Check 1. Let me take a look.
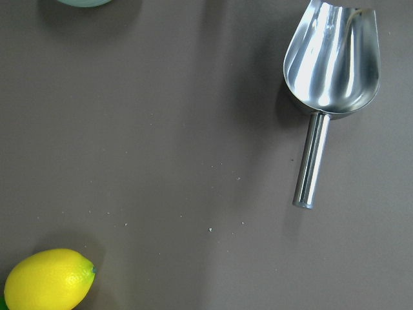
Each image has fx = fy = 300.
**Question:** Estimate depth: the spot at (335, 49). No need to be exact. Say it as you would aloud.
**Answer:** Thirteen inches

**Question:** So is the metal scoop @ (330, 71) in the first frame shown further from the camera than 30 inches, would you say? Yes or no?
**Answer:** No

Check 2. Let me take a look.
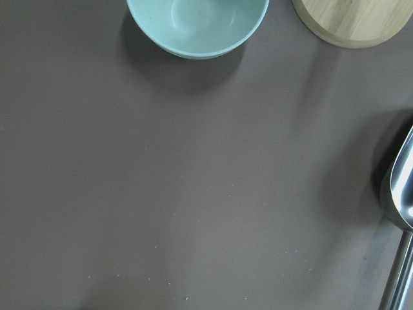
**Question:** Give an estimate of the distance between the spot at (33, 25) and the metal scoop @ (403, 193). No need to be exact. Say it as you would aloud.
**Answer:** Seventeen inches

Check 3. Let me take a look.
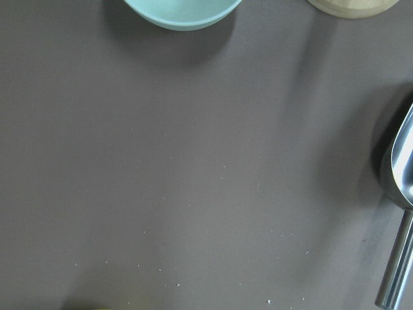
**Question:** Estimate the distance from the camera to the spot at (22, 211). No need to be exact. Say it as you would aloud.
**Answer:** Twelve inches

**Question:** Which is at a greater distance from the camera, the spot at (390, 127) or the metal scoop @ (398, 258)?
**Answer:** The spot at (390, 127)

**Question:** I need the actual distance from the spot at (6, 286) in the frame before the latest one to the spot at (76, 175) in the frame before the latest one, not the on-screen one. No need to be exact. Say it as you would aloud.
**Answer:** Five inches

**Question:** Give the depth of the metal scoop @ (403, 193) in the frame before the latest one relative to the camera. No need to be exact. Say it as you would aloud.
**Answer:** Twelve inches

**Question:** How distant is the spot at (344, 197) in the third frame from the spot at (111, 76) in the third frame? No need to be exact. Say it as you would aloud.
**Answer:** Eleven inches

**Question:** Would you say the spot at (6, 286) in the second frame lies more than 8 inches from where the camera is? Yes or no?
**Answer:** Yes

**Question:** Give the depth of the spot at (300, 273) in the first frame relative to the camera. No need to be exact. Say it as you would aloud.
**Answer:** Thirteen inches

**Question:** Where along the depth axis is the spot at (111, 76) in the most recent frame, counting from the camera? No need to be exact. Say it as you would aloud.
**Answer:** Twelve inches

